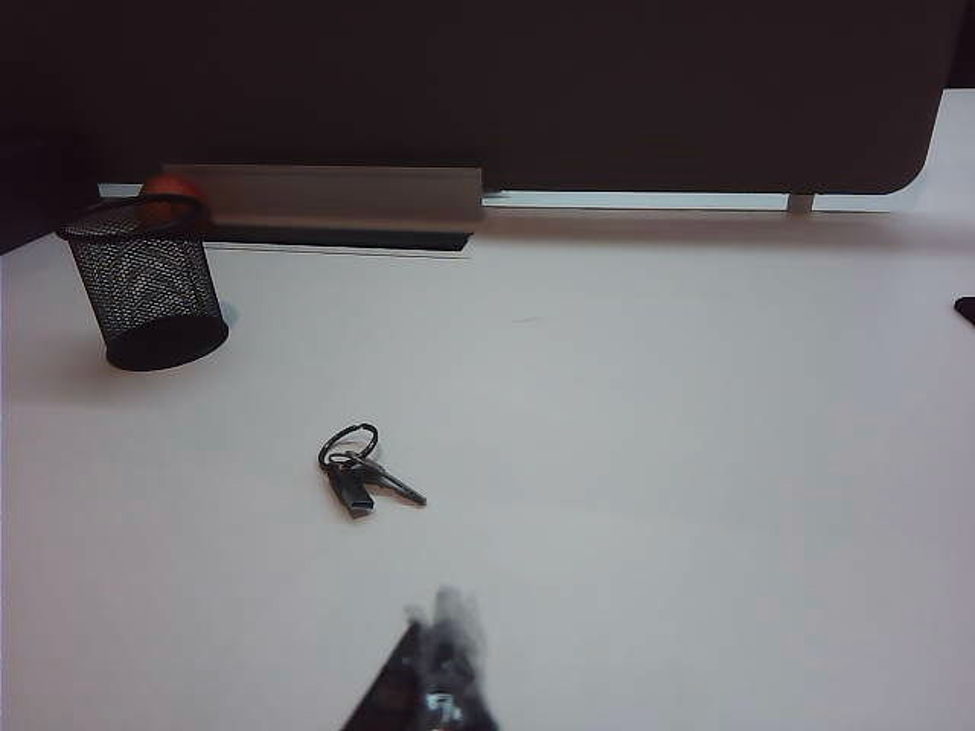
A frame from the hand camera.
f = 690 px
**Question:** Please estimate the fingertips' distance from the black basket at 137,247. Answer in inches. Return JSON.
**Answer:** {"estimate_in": 17}

